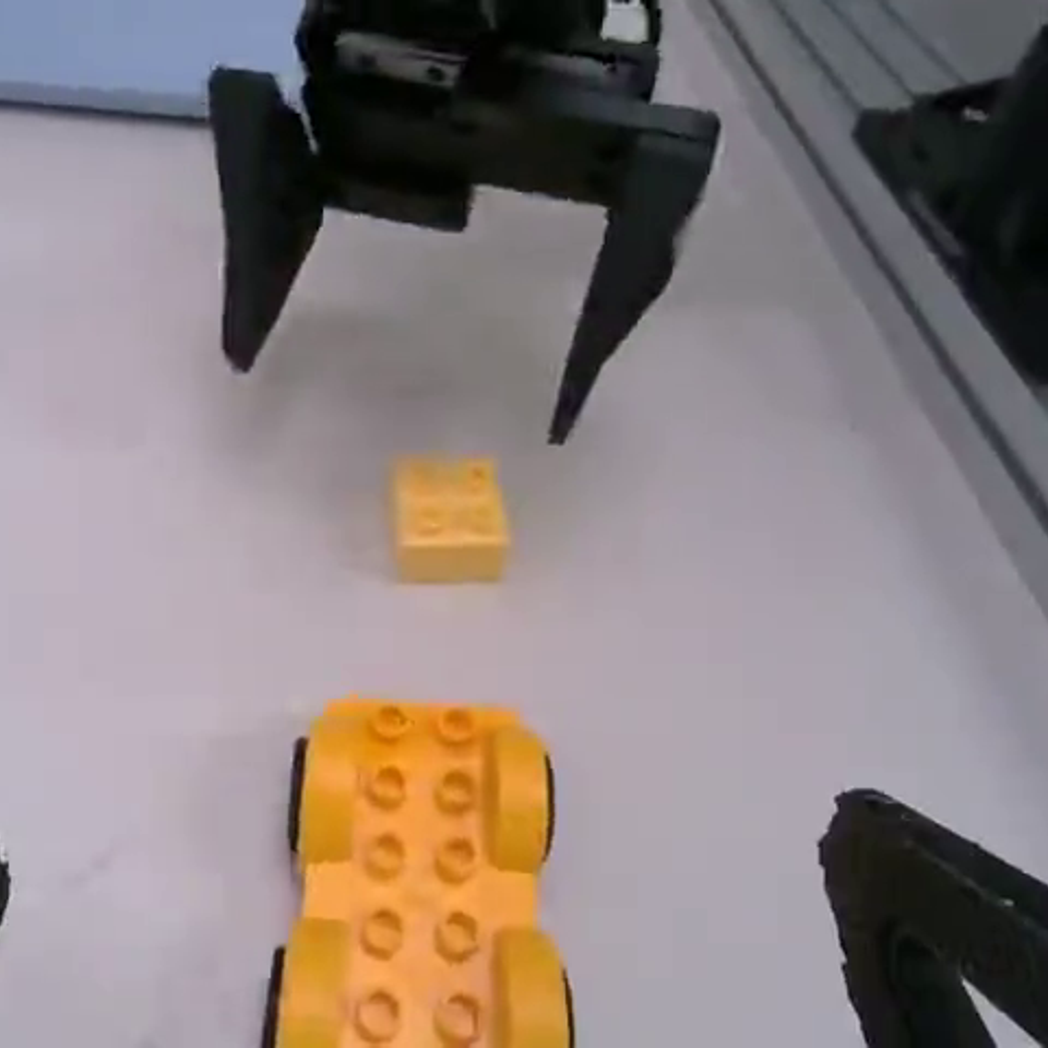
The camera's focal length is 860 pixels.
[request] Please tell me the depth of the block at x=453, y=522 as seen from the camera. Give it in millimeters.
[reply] 256 mm
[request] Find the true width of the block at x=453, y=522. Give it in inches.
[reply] 1.4 in
